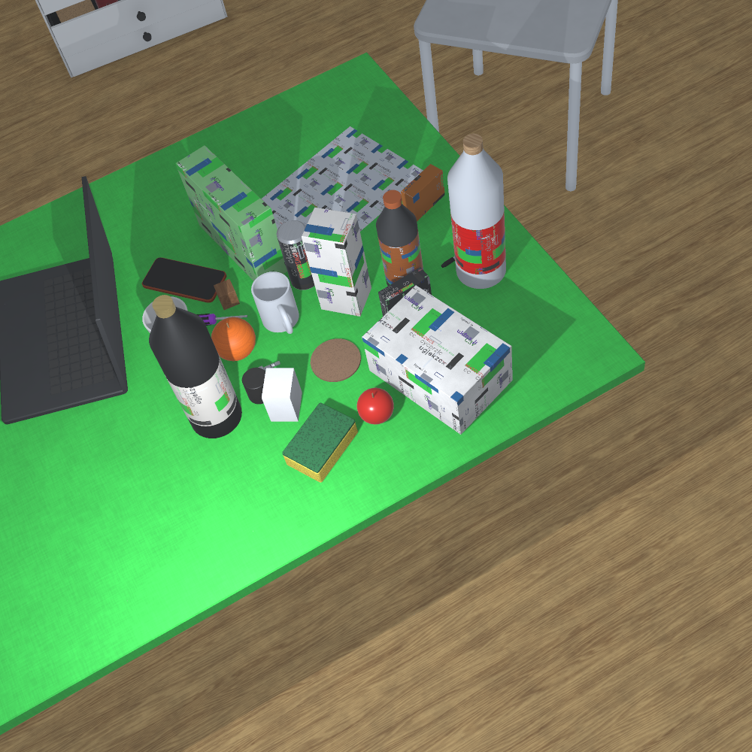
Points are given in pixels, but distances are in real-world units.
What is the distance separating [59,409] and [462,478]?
96.5 centimetres

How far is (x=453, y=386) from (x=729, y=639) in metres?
0.936

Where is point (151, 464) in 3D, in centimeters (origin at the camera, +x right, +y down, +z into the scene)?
(-36.8, 14.5, 174.1)

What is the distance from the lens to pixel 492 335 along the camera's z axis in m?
1.676

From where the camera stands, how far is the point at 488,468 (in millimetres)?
2421

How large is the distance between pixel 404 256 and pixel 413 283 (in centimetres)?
4.7

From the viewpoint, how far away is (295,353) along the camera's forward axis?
5.998ft

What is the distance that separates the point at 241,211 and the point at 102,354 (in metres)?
0.354

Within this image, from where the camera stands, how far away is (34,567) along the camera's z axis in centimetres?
166.3

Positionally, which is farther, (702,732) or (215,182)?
(702,732)

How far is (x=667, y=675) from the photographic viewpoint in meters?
2.118

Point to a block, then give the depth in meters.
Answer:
(282, 394), 1.696 meters

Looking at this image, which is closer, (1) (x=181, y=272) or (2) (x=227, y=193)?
(2) (x=227, y=193)

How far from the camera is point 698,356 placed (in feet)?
8.260

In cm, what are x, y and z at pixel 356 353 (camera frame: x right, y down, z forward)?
(-3.4, -3.9, 180.8)

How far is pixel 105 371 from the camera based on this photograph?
184.2 centimetres

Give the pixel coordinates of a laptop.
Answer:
[62,332]

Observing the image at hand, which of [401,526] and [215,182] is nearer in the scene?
[215,182]

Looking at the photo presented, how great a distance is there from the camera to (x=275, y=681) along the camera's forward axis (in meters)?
2.210
